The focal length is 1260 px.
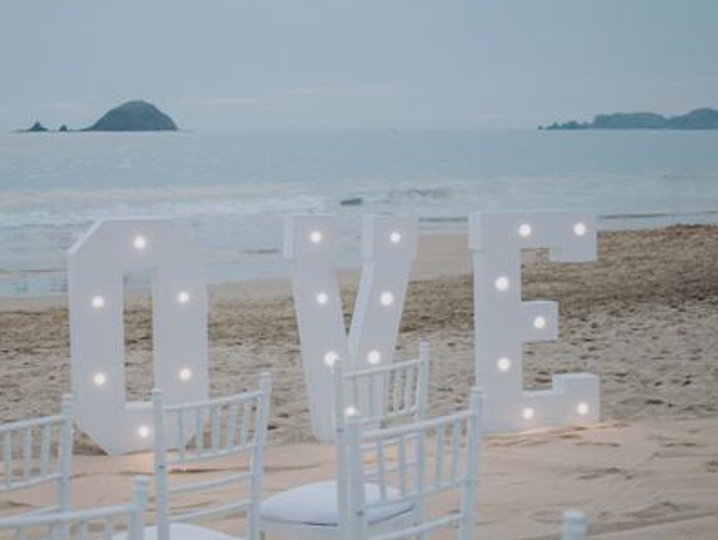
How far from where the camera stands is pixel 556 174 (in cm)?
4230

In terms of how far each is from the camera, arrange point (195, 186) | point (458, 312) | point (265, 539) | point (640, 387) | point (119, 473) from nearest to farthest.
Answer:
point (265, 539) < point (119, 473) < point (640, 387) < point (458, 312) < point (195, 186)

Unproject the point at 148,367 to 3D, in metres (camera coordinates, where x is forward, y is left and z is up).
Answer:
(10.43, 1.76, -0.81)

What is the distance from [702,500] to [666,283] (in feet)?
33.0

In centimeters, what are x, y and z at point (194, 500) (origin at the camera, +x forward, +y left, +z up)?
(605, 80, -112)

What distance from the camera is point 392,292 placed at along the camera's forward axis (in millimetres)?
7405

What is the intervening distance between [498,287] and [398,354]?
392 cm

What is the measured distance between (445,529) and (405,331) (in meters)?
6.88

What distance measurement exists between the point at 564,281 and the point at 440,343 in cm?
523

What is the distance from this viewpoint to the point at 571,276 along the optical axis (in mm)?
16654

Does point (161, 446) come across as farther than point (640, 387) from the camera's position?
No

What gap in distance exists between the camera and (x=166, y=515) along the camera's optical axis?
3706 millimetres

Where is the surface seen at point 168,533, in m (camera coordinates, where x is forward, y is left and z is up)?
(3.76, 0.58, -0.80)

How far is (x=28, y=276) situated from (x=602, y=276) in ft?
27.2

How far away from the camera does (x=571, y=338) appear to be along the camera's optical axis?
11.5 m

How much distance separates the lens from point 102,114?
41.9 metres

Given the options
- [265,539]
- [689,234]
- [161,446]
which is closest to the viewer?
[161,446]

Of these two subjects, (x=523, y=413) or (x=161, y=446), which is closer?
(x=161, y=446)

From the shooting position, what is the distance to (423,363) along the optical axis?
4710 mm

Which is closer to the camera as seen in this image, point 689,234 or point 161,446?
point 161,446

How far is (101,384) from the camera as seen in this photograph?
6.86 meters

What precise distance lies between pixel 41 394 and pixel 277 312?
5046 mm

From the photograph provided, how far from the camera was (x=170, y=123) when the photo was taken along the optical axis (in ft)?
145
